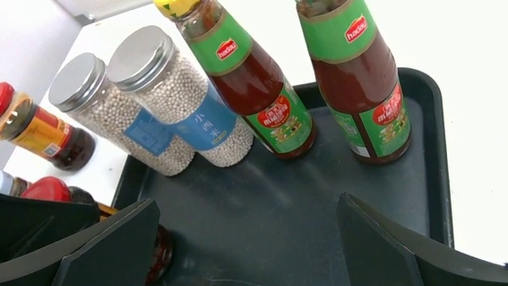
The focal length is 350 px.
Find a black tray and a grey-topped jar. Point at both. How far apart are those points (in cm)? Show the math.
Black tray: pixel (255, 281), depth ≈ 30.3 cm
Grey-topped jar: pixel (82, 92), depth ≈ 29.5 cm
Offset across the image ≈ 21.7 cm
Depth offset = 30.3 - 29.5 = 0.8 cm
Distance = √(offset across the image² + depth offset²) = √(21.7² + 0.8²) = 21.7 cm
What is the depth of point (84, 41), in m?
0.711
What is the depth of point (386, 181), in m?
0.290
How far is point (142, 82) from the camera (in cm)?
26.6
